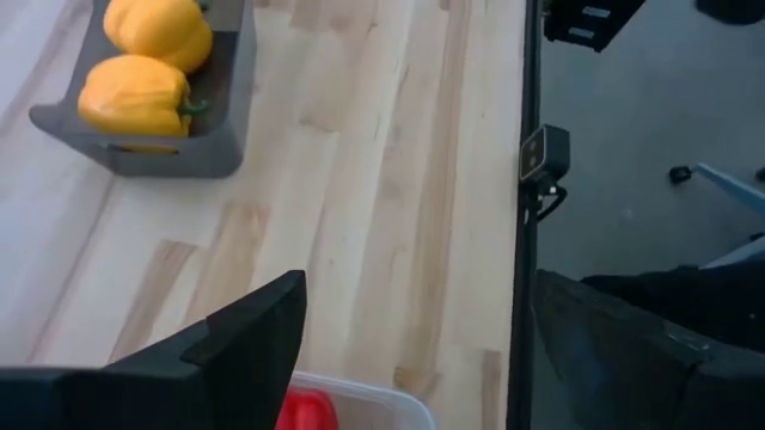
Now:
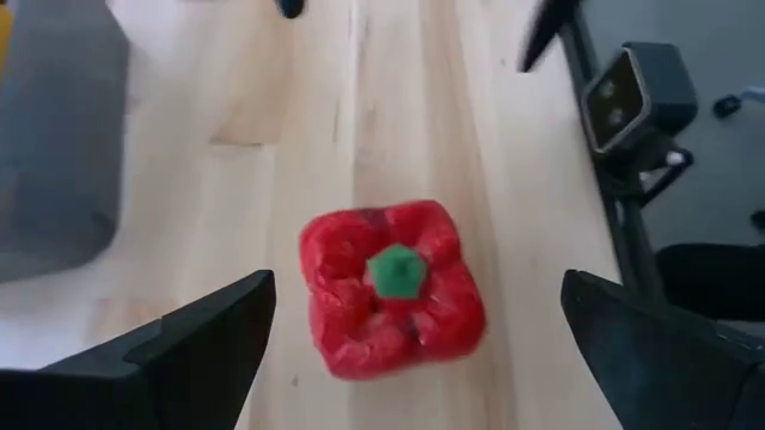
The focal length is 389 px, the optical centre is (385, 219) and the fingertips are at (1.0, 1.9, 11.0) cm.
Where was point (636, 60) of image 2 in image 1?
[546, 134]
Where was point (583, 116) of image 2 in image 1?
[520, 157]
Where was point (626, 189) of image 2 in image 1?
[531, 203]
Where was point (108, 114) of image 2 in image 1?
[242, 92]
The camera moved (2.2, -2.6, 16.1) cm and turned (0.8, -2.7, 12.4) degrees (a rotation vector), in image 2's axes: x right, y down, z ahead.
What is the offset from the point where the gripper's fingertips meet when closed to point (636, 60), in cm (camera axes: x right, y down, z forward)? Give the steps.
Same point in image 1: (546, 134)
Lens distortion: small
With the camera's turn undone = (546, 134) rotated by (-0.8, 2.7, -12.4) degrees = (545, 103)
Disparity in x = 545 - 636 = -91 px
Pixels from centre = 545 - 385 = 160 px
Depth = (focal length * move right - pixels from centre * move ahead) / disparity = (389 * 2.2 - 160 * 16.1) / (-91) = (855.8 - 2576) / (-91) = -1720.2 / (-91) = 18.9 cm
Right of the camera: about 12.4 cm
Down from the camera: about -7.8 cm
From the fingertips = (right, down, depth) - fingertips = (12.4, -7.8, 18.9) - (1.0, 1.9, 11.0) = (11.4, -9.7, 7.9) cm
Would closing now pinch that exact spot? no
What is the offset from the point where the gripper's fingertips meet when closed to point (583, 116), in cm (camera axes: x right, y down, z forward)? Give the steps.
Same point in image 1: (520, 157)
Lens distortion: small
With the camera's turn undone = (520, 157) rotated by (-0.8, 2.7, -12.4) degrees = (524, 132)
Disparity in x = 524 - 583 = -59 px
Pixels from centre = 524 - 385 = 139 px
Depth = (focal length * move right - pixels from centre * move ahead) / disparity = (389 * 2.2 - 139 * 16.1) / (-59) = (855.8 - 2237.9) / (-59) = -1382.1 / (-59) = 23.4 cm
Right of the camera: about 12.1 cm
Down from the camera: about -6.3 cm
From the fingertips = (right, down, depth) - fingertips = (12.1, -6.3, 23.4) - (1.0, 1.9, 11.0) = (11.1, -8.2, 12.4) cm
Would closing now pinch that exact spot? no
